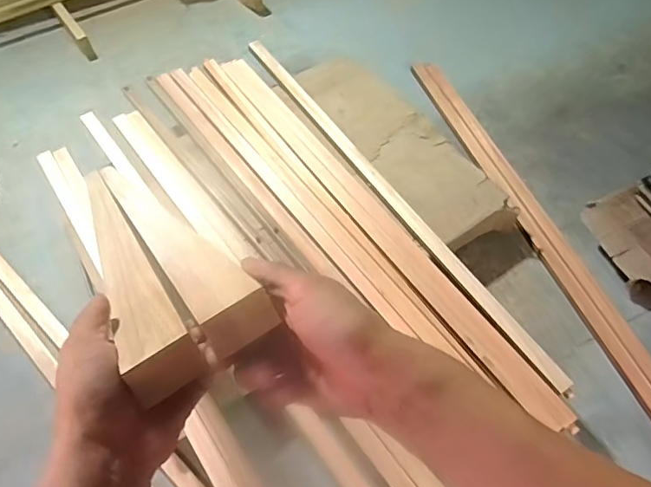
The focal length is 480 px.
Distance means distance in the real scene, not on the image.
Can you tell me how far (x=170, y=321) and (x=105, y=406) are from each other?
0.216 feet

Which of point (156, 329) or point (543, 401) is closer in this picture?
point (156, 329)

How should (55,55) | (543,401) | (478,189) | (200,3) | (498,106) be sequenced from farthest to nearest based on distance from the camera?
(200,3) > (55,55) > (498,106) > (478,189) > (543,401)

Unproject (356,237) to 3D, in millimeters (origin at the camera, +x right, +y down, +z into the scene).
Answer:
(91, -19, 1403)

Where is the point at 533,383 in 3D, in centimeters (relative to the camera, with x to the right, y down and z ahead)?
(51.1, 34.4, 118.6)

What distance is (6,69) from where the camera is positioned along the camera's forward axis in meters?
2.072

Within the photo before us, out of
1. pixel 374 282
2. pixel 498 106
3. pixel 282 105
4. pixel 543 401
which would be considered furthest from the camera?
pixel 498 106

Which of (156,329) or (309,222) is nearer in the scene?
(156,329)

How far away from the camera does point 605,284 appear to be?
5.127 feet

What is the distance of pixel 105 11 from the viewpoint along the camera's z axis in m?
2.234

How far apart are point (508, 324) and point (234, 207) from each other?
0.848 metres

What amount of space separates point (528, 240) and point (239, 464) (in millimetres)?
1108

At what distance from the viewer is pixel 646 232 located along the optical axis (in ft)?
4.756

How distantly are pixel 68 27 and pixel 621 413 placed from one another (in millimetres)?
2586

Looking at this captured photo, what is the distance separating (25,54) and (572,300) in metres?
2.385

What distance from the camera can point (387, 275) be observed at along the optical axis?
133.9 centimetres

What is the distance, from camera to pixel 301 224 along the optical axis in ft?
4.720

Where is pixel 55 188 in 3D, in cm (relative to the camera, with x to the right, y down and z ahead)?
(-86.9, -17.8, 156.2)

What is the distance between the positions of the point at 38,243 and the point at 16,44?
1.132 m

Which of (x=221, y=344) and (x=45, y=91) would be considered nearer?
(x=221, y=344)

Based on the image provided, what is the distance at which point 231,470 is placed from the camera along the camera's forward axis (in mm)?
1110

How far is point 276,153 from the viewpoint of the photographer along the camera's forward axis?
5.169 ft

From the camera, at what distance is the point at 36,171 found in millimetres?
1716
